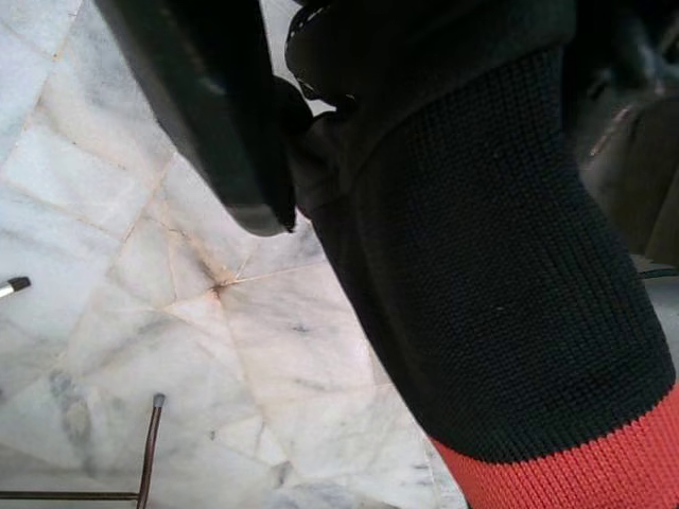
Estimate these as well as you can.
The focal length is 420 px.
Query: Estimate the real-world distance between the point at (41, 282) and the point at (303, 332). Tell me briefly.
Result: Approximately 564 mm.
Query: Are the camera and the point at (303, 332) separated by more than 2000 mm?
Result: no
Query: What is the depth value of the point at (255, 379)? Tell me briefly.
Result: Around 1035 mm.
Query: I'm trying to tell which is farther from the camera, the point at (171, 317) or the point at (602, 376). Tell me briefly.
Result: It's the point at (171, 317).
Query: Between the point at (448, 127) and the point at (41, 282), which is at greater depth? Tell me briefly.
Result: The more distant is the point at (41, 282).
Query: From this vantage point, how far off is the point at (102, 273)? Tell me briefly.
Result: The point at (102, 273) sits about 882 mm away.
